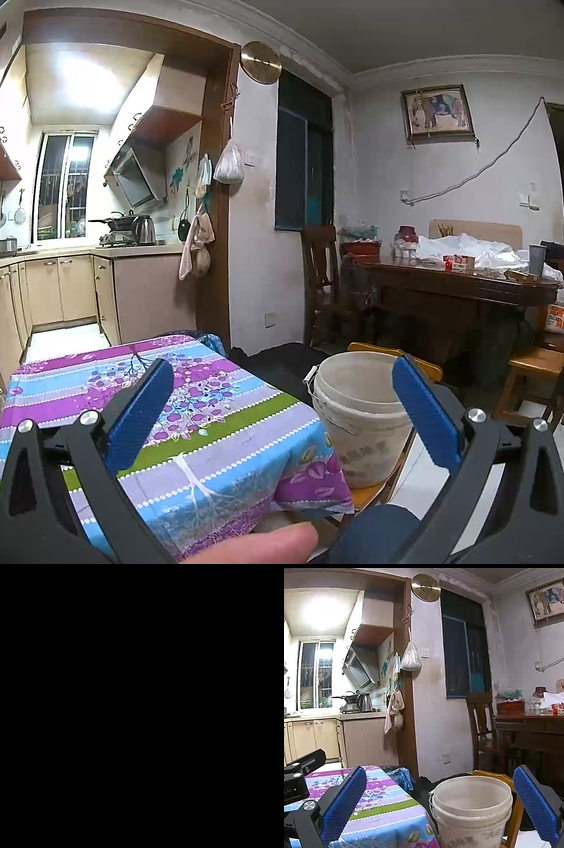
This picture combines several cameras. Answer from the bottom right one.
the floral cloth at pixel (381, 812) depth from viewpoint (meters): 0.5
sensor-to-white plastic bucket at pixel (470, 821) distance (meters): 0.4
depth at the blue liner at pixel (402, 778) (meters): 1.3
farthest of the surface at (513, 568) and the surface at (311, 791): surface at (513, 568)
